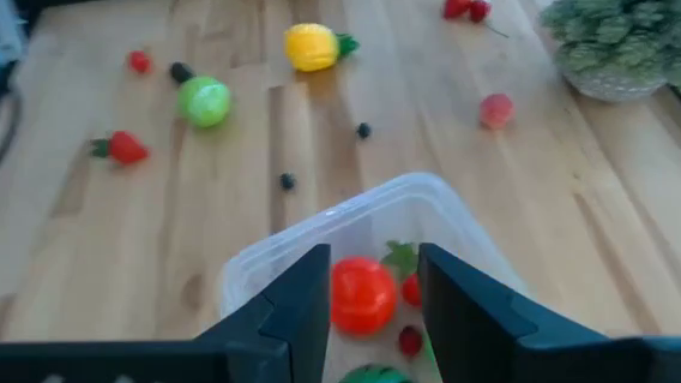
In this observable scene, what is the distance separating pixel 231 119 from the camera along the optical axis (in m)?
0.415

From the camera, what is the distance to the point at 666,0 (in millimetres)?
291

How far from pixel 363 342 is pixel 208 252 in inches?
6.06

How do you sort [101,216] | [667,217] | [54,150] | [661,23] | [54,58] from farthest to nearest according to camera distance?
[54,58] > [54,150] > [101,216] > [667,217] > [661,23]

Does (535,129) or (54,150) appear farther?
(54,150)

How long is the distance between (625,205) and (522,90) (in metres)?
0.151

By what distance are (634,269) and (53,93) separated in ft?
2.050

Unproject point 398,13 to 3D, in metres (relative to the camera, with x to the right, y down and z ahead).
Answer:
(0.073, -0.224, 0.485)

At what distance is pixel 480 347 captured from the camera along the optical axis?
6.8 centimetres

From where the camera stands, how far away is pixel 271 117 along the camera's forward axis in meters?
0.412

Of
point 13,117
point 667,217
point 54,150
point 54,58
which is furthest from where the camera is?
point 54,58

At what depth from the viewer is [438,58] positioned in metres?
0.439

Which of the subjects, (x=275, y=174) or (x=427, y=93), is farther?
(x=427, y=93)

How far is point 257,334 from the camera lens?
0.192 ft

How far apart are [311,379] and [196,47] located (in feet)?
1.619

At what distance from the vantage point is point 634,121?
375 mm

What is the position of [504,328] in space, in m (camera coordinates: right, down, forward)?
(0.026, 0.022, 0.060)

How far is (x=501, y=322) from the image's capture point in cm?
6.2

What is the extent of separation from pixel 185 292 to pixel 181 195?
0.097 metres

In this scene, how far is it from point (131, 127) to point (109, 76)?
0.326ft

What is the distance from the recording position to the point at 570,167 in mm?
355

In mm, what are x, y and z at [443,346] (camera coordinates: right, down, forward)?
(23, 34, 86)

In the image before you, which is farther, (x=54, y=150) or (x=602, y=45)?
(x=54, y=150)
